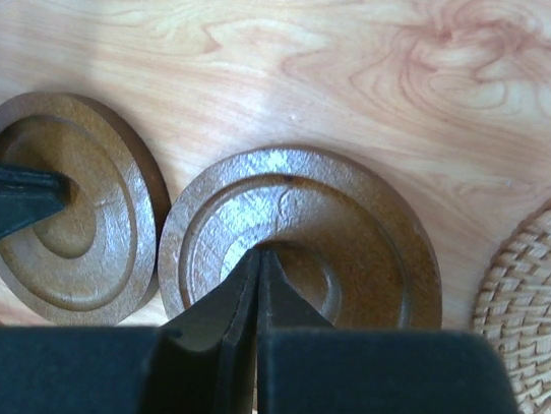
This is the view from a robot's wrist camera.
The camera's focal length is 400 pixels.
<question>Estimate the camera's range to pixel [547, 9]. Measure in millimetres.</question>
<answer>About 108 mm from the camera.</answer>
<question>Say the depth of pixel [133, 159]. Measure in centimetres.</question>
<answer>The depth is 15.5 cm.</answer>
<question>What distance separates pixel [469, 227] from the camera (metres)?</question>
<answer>Looks like 0.127 m.</answer>
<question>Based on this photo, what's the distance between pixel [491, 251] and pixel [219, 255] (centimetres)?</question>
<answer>Around 9.6 cm, point to point.</answer>
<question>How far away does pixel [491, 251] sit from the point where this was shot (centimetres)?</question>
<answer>Approximately 12.7 cm.</answer>
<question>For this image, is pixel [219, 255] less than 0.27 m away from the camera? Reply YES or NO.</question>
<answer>YES</answer>
